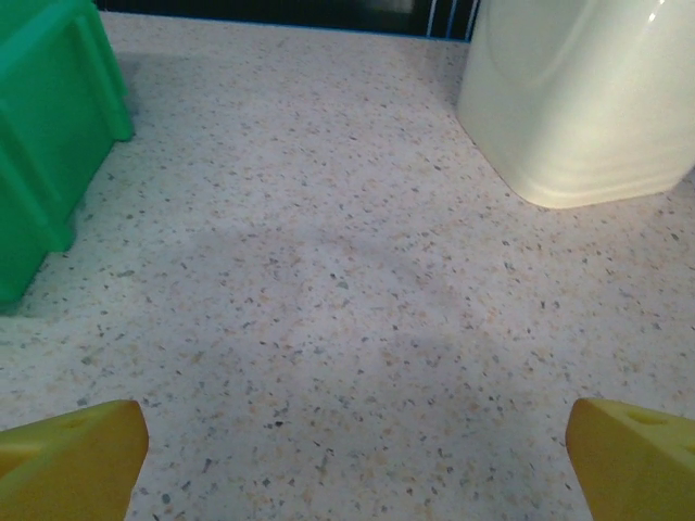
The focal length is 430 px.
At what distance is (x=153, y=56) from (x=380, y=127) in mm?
193

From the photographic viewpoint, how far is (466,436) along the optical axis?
0.522ft

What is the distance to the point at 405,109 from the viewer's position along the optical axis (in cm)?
30.2

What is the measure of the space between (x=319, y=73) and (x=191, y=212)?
0.553 ft

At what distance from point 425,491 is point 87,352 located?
0.466 feet

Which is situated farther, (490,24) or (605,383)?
(490,24)

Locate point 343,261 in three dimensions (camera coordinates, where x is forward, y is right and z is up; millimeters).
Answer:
(210, -3, 2)

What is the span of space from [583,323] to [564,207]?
79mm

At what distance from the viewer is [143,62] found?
323 millimetres

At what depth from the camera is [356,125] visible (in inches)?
11.20

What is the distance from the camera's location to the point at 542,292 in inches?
8.04

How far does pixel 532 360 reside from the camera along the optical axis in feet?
0.59

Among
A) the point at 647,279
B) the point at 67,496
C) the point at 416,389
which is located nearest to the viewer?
the point at 67,496

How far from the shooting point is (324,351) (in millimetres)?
178

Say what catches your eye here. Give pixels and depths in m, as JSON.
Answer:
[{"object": "cream holder", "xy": [586, 98], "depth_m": 0.194}]

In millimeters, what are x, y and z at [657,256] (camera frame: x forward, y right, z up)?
(224, 164, 4)

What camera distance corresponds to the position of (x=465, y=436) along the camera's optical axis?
0.522ft

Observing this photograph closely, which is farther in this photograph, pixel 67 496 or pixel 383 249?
pixel 383 249
